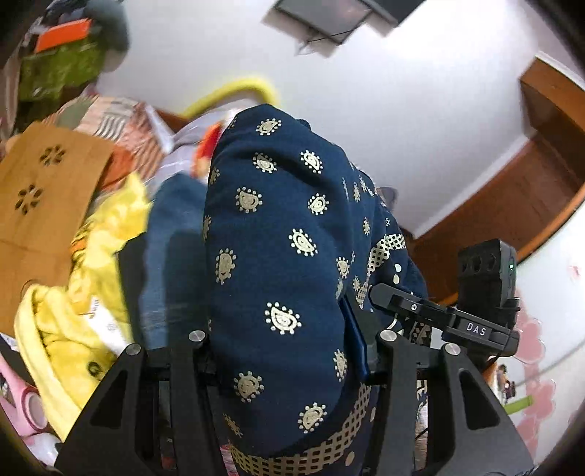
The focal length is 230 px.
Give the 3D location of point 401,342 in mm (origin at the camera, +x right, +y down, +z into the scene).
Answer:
(40, 39, 70)

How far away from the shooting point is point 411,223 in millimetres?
2093

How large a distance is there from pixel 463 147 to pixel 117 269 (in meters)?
2.089

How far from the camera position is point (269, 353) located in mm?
67

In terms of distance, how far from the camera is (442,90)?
97.4 cm

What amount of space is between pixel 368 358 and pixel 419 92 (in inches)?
60.04

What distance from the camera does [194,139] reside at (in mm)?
436

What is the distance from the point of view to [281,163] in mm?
95

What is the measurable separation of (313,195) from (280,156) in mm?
23

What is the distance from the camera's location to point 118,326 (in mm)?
197

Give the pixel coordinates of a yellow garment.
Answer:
(73, 329)

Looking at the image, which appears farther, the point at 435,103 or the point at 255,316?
the point at 435,103

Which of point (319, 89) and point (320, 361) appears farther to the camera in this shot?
point (319, 89)

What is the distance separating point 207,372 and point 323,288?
0.175 ft

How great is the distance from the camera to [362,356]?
0.071m

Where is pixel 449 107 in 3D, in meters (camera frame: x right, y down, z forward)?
(1.064, -0.878, 1.065)

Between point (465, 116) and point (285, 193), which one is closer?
point (285, 193)

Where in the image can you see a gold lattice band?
(334, 450)

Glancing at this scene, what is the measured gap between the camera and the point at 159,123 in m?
0.530
